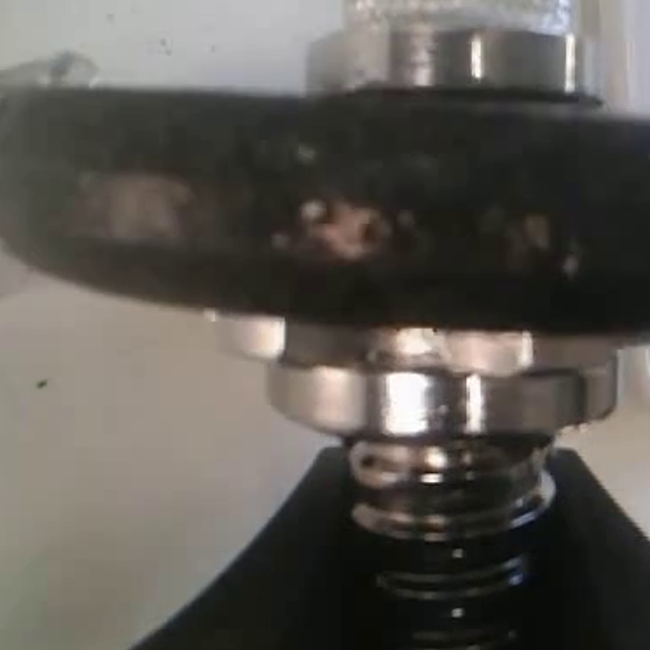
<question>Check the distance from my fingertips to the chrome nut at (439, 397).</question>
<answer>My estimate: 5.0 cm.</answer>
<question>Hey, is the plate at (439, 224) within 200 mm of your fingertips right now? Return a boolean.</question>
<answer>True</answer>
